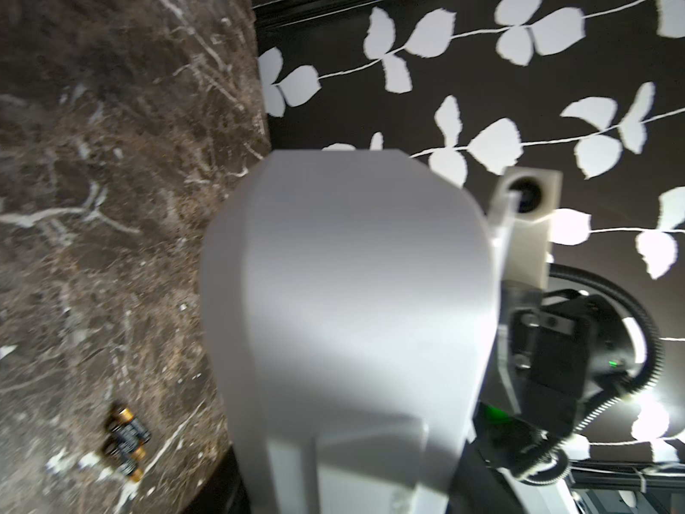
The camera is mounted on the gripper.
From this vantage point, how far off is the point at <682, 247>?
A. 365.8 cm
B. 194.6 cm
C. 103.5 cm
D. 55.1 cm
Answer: D
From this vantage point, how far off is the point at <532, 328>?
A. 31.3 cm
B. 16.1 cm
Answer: B
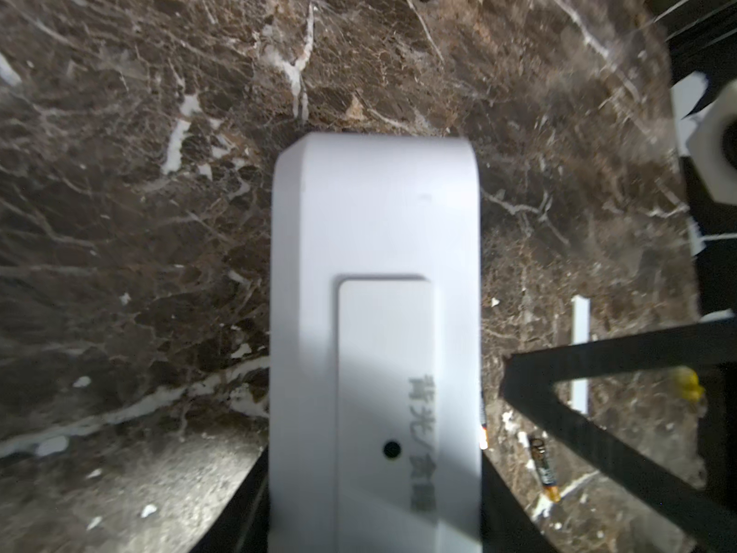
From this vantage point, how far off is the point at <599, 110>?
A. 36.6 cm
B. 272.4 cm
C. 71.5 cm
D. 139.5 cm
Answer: A
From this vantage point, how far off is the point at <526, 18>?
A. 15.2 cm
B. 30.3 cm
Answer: B
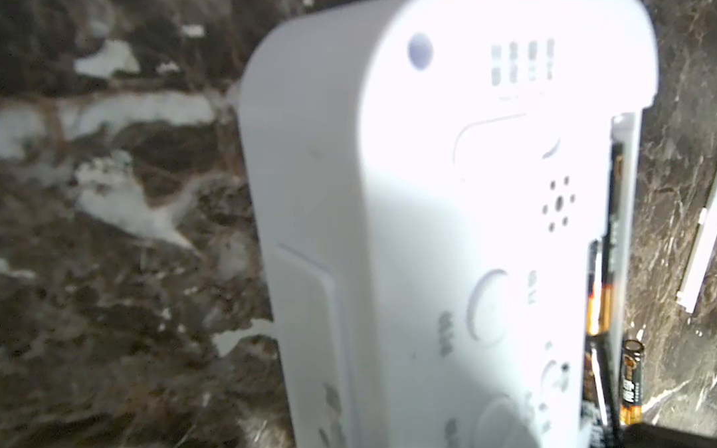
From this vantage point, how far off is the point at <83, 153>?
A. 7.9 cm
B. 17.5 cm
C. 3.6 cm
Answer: A
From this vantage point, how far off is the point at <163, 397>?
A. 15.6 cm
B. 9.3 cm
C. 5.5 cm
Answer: B
